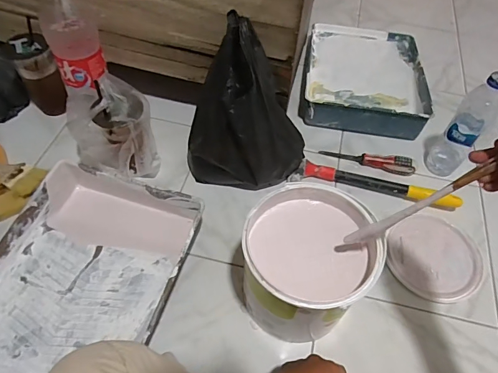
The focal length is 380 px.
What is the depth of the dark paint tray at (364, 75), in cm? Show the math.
Edges: (301, 81), (431, 100)
True size ≈ 33.5 cm
Size in pixels = √((431 − 301)² + (100 − 81)²) = 131 px
Distance = focal length × true size ÷ size in pixels = 380 × 33.5 ÷ 131 = 97.2 cm
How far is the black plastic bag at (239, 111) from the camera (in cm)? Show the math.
Edges: (244, 16), (203, 184)
True size ≈ 30.6 cm
Size in pixels = √((244 − 203)² + (184 − 16)²) = 173 px
Distance = focal length × true size ÷ size in pixels = 380 × 30.6 ÷ 173 = 67.2 cm
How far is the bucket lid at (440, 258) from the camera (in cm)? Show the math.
Edges: (386, 258), (482, 258)
True size ≈ 17.6 cm
Size in pixels = 482 − 386 = 96 px
Distance = focal length × true size ÷ size in pixels = 380 × 17.6 ÷ 96 = 69.7 cm
